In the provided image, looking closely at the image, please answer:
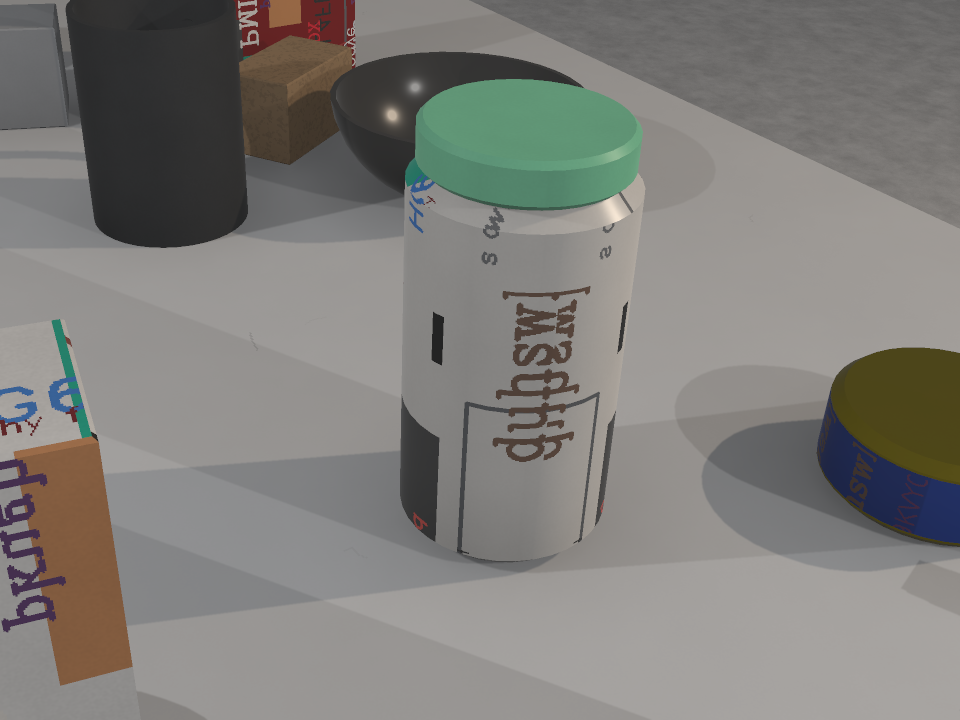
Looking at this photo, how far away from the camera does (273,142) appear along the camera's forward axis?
0.67 meters

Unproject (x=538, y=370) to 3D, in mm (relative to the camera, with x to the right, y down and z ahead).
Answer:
(18, 3, 366)

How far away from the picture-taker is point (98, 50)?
541 mm

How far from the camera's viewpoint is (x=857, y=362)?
0.47 meters

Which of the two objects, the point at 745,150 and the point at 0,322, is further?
the point at 745,150

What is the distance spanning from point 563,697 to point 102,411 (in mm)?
220

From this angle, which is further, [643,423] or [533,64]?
[533,64]

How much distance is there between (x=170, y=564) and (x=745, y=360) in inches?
10.22

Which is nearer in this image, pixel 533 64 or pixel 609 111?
pixel 609 111

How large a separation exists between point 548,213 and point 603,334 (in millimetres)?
47

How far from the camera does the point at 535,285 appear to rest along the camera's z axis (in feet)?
1.15

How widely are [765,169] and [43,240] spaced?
395 mm

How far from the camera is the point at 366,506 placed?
43.6cm

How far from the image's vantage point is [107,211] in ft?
1.93

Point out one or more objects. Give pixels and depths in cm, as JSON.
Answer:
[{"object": "mug", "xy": [160, 118], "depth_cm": 55.5}, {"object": "jar", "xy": [515, 312], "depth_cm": 35.5}]

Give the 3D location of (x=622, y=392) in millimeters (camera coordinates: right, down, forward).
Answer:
(59, 13, 505)

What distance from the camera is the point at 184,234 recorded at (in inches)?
23.19

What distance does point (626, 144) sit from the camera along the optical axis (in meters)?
0.35
